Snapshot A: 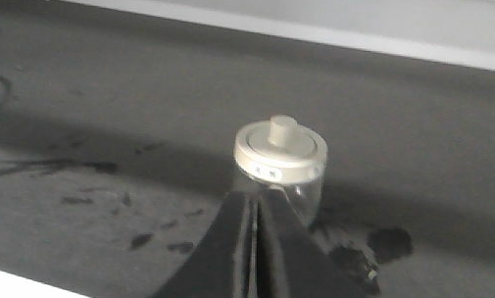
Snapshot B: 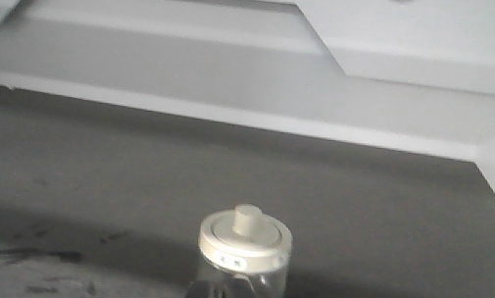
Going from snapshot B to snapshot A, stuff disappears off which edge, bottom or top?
top
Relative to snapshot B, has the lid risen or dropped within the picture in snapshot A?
risen
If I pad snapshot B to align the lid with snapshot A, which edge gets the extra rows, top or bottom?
bottom
